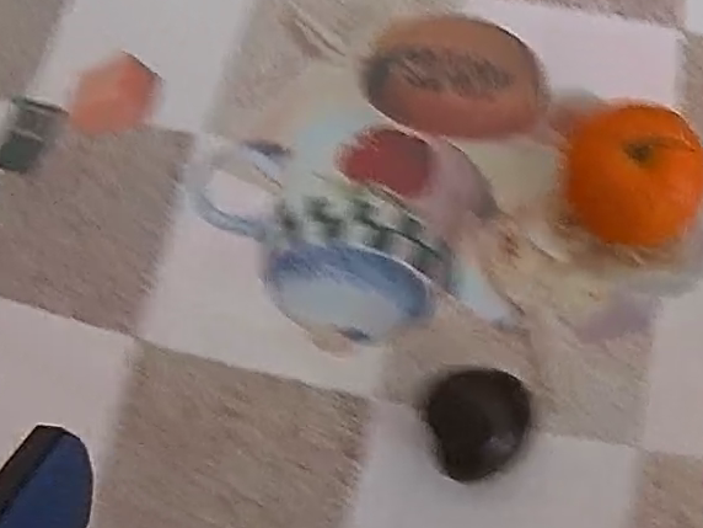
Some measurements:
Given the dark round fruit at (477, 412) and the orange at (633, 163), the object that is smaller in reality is the dark round fruit.
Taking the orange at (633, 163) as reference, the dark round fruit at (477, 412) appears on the left side in the photo.
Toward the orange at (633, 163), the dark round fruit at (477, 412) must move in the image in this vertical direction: up.
